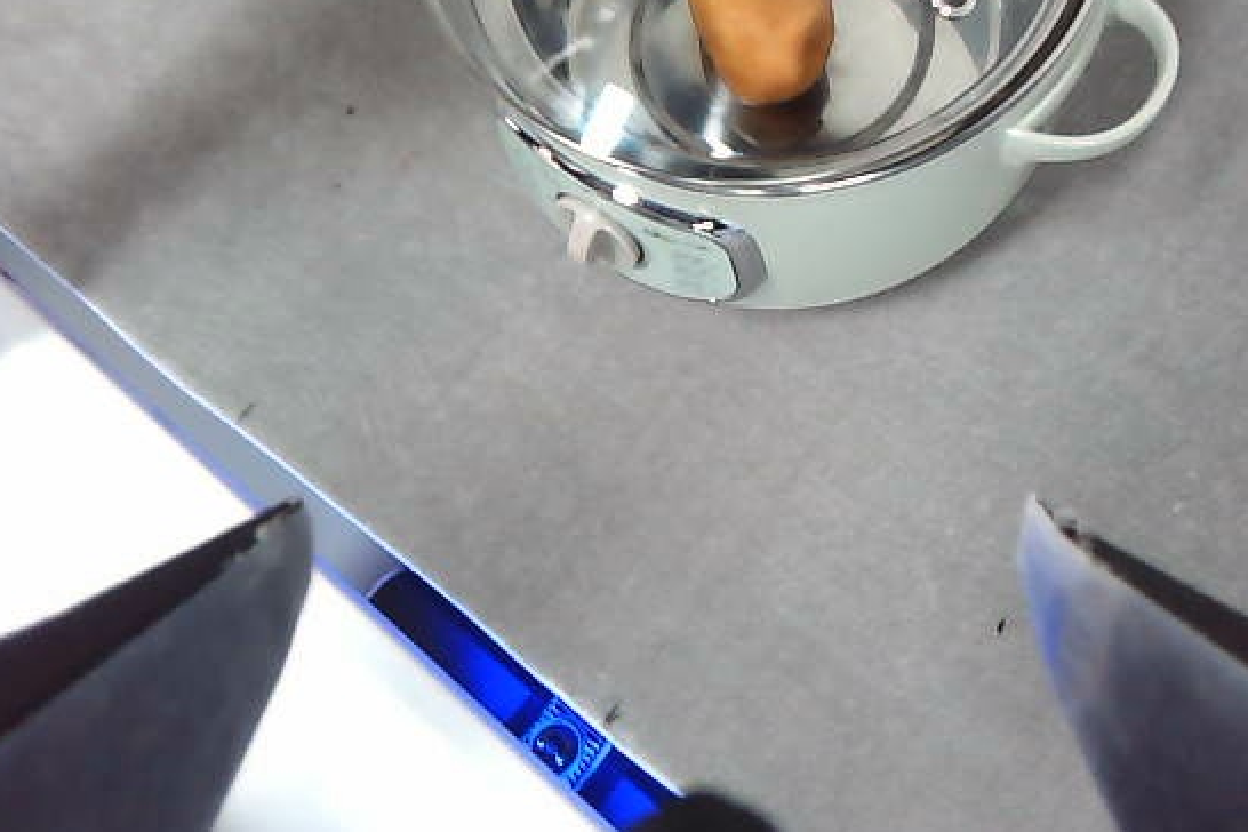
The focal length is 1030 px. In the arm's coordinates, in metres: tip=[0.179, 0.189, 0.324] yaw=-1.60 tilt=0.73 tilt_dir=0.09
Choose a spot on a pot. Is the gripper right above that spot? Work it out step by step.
Pot: pixel (899, 222)
Spot straight below the gripper: (753, 654)
Error right in the picture ≈ 0.057 m
Error up in the picture ≈ 0.148 m
Picture right, in the arm's axes = (cos(yaw), sin(yaw)) = (cos(-1.60), sin(-1.60)) = (-0.029, -1.000)
Picture up, in the arm's axes = (-sin(yaw), cos(yaw)) = (1.000, -0.029)
Move = error right · picture right + error up · picture up = 0.057 · (-0.029, -1.000) + 0.148 · (1.000, -0.029) = (0.146, -0.061) m
New position = tip + move = (0.179, 0.189) + (0.146, -0.061) = (0.325, 0.128) m
Distance to move = √(0.146² + (-0.061)²) = 0.158 m
Lined up (within 0.02 m)? 0.158 ≥ 0.02, so no
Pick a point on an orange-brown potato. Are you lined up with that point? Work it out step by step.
Orange-brown potato: pixel (760, 3)
Spot straight below the gripper: (753, 654)
Error right in the picture ≈ 0.007 m
Error up in the picture ≈ 0.233 m
Picture right, in the arm's axes = (cos(yaw), sin(yaw)) = (cos(-1.60), sin(-1.60)) = (-0.029, -1.000)
Picture up, in the arm's axes = (-sin(yaw), cos(yaw)) = (1.000, -0.029)
Move = error right · picture right + error up · picture up = 0.007 · (-0.029, -1.000) + 0.233 · (1.000, -0.029) = (0.233, -0.014) m
New position = tip + move = (0.179, 0.189) + (0.233, -0.014) = (0.412, 0.175) m
Distance to move = √(0.233² + (-0.014)²) = 0.233 m
Lined up (within 0.02 m)? 0.233 ≥ 0.02, so no
